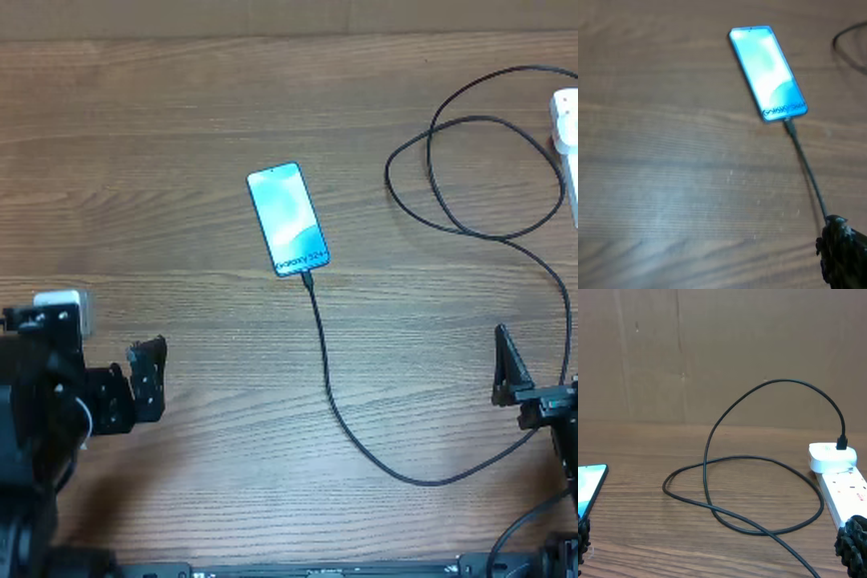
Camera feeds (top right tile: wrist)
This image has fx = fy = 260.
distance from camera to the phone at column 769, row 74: 40.0cm.
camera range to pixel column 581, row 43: 31.9cm.
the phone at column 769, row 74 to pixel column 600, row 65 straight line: 24.0cm.
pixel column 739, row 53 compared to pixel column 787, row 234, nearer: Pixel column 787, row 234.
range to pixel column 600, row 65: 31.7cm.
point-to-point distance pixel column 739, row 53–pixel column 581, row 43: 22.2cm.
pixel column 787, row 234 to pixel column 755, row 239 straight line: 4.3cm.
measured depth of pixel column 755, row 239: 31.2cm.
